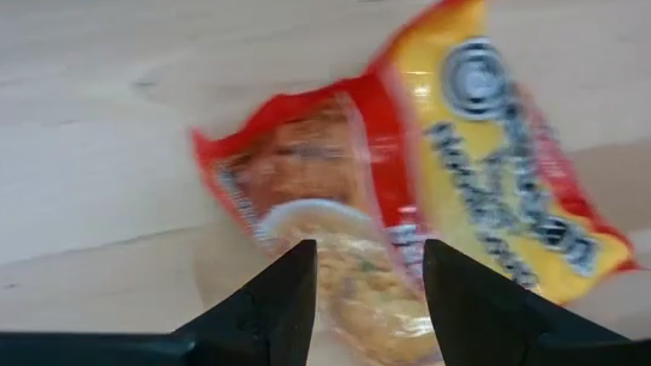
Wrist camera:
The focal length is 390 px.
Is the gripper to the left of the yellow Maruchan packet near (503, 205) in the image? Yes.
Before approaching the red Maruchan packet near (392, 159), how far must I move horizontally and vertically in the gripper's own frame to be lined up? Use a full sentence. The in-plane displacement from the gripper axis to the red Maruchan packet near (392, 159) amounts to 0.009 m right and 0.020 m up.
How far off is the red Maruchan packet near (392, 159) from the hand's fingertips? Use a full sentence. The straight-line distance between the gripper tips and the red Maruchan packet near (392, 159) is 0.035 m.
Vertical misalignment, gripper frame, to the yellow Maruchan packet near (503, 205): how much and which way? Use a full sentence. From the hand camera's perspective, the yellow Maruchan packet near (503, 205) is offset from the gripper centerline by 0.004 m up.
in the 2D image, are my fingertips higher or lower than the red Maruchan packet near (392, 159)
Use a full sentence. The fingertips are lower in the 2D image.
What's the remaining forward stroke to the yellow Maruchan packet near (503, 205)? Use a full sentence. The along-axis distance from the fingertips to the yellow Maruchan packet near (503, 205) works out to 0.026 m.
